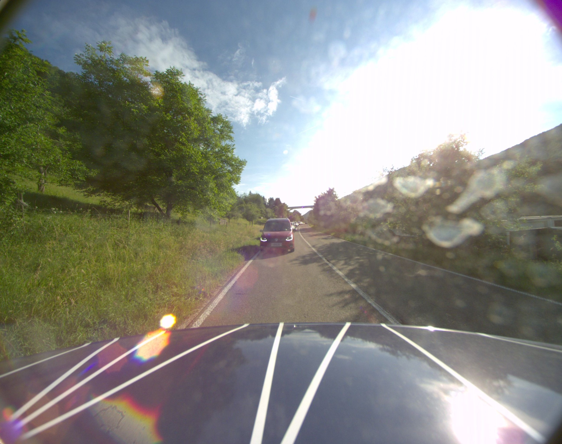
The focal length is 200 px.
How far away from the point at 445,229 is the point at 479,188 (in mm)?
1938

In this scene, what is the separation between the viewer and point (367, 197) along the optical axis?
16.0m

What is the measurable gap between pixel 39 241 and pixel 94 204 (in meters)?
14.7

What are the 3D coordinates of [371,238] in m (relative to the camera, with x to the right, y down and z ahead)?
(7.33, 1.17, 16.25)

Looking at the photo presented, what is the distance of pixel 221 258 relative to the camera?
300 inches

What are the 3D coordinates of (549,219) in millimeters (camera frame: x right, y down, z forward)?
(20447, -324, 15100)

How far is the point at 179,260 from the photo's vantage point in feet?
20.9

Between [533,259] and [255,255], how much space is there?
9.95m

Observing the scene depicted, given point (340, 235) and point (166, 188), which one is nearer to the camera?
point (166, 188)

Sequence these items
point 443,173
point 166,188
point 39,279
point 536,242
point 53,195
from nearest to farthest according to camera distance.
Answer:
1. point 39,279
2. point 536,242
3. point 443,173
4. point 166,188
5. point 53,195

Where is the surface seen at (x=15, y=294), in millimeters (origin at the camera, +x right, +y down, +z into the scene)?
(-4166, 1105, 3086)

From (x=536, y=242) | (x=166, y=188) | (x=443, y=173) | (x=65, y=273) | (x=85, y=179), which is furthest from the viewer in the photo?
(x=166, y=188)

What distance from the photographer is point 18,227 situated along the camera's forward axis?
5.25 meters

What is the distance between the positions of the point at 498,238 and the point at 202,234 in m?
15.0

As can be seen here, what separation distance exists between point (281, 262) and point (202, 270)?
3.21 m

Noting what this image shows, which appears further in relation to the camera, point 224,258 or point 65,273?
point 224,258

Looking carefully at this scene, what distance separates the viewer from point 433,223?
8.33 meters

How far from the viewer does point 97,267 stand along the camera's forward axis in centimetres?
513

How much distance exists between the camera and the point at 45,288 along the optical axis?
3.72 metres

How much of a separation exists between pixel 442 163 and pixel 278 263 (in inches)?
343

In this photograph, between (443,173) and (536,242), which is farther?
(443,173)

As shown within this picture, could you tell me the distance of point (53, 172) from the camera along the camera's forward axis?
16.8 feet

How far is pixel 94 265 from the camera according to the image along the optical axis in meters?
5.10
